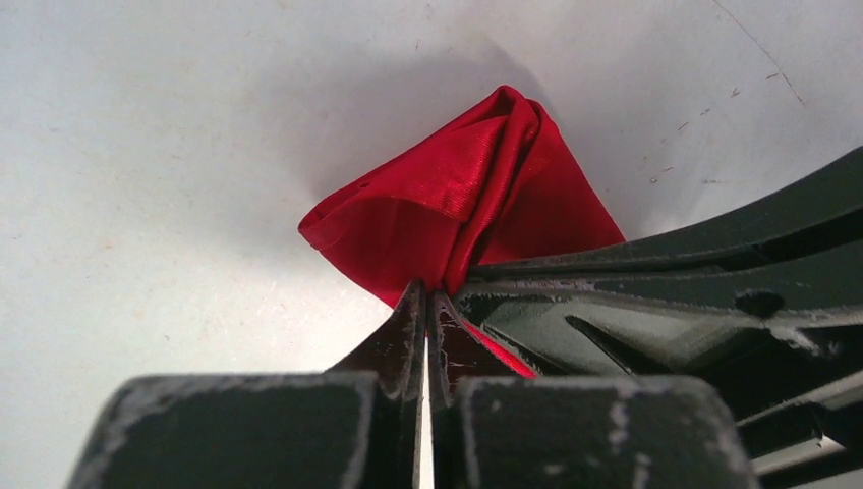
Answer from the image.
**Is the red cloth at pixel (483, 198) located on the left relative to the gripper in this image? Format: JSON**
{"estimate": false}

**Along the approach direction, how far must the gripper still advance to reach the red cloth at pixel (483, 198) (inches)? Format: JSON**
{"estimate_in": 0.6}

